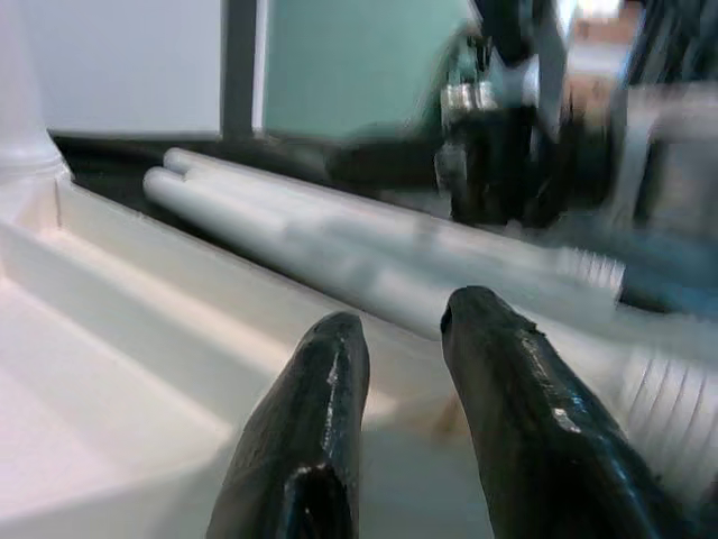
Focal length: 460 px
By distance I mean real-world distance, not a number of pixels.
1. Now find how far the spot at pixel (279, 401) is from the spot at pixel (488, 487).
3.5 cm
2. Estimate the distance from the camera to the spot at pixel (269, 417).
6.5 cm
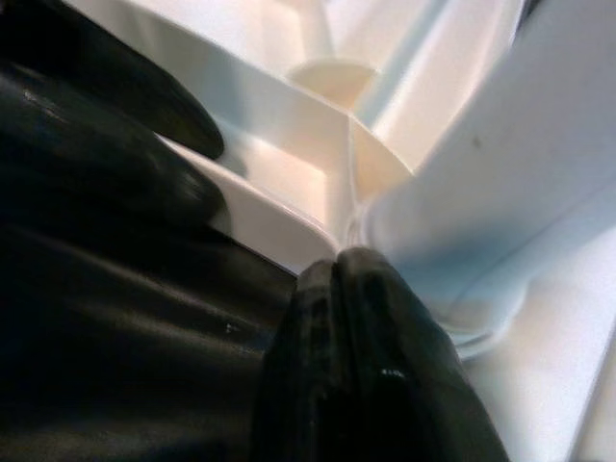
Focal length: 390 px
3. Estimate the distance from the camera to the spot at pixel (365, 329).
6.5 cm
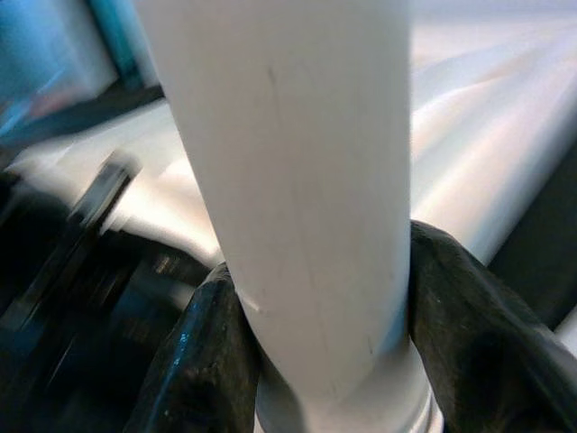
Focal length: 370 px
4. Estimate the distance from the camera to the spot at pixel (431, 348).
6.7 cm
